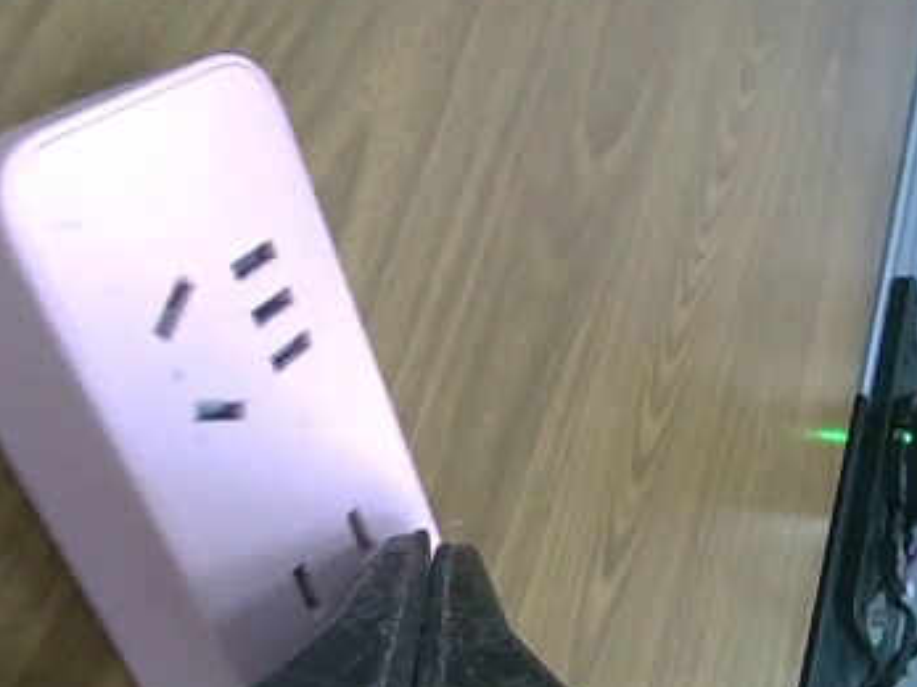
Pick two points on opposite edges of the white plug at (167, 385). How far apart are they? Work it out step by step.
Actual size ~ 4.8 cm
Opposite edges: (18, 469), (348, 286)
Size in pixels = sqrt((348 - 18)**2 + (469 - 286)**2) = 377 px
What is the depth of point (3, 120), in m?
0.128
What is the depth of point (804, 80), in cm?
40.4
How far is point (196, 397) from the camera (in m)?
0.120
